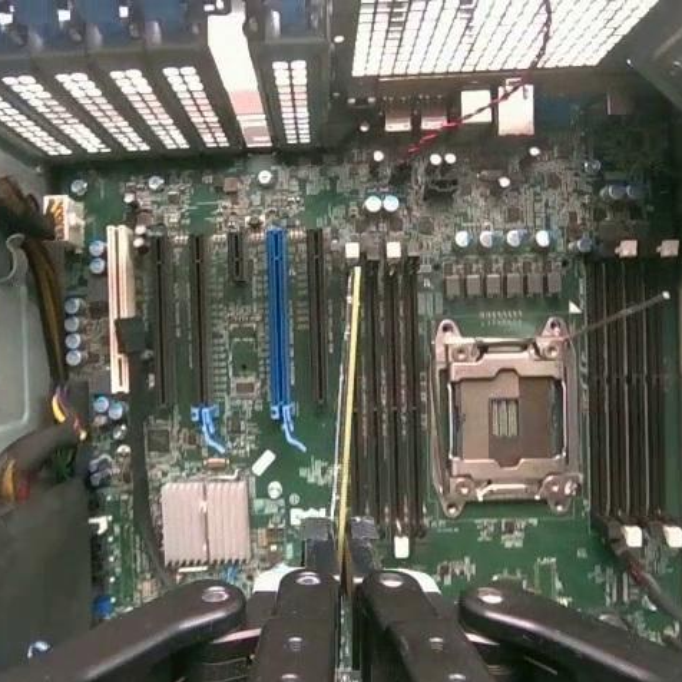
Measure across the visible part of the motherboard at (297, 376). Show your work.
Actual size ≈ 31.1 cm
Edges: (86, 380), (676, 369)
Apparent size = √((676 − 86)² + (380 − 369)²) = 590 px
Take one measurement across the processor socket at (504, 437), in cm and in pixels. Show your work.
Actual size ≈ 8.3 cm
Edges: (501, 339), (507, 499)
Apparent size = √((507 − 501)² + (499 − 339)²) = 160 px
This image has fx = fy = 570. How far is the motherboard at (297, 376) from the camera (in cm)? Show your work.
Distance from the camera = focal length × actual size / apparent size = 570 × 31.1 / 590 = 30.0 cm
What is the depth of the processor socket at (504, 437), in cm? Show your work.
Distance from the camera = focal length × actual size / apparent size = 570 × 8.3 / 160 = 29.6 cm
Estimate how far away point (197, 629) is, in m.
0.091
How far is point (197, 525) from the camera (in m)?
0.292
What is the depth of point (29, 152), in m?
0.280
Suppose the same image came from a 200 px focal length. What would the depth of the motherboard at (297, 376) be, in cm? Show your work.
Distance from the camera = focal length × actual size / apparent size = 200 × 31.1 / 590 = 10.5 cm
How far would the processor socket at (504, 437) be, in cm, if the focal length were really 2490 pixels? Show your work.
Distance from the camera = focal length × actual size / apparent size = 2490 × 8.3 / 160 = 129.2 cm
